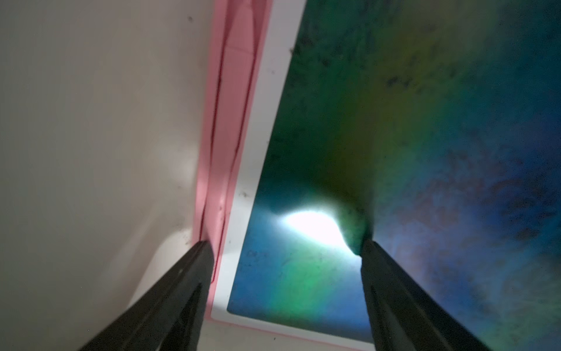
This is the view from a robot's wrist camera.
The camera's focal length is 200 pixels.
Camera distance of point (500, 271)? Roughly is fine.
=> 0.10 metres.
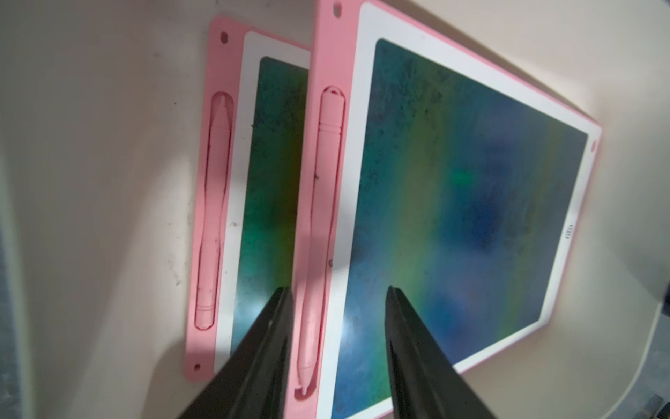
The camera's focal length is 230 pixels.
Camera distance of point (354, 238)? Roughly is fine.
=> 0.11 metres.
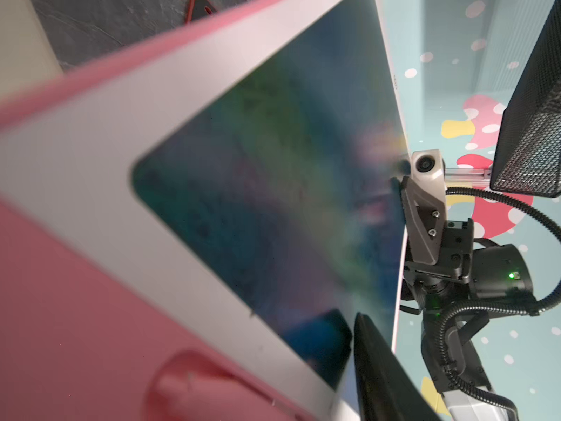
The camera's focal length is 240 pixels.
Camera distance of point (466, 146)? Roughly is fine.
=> 0.56 metres.
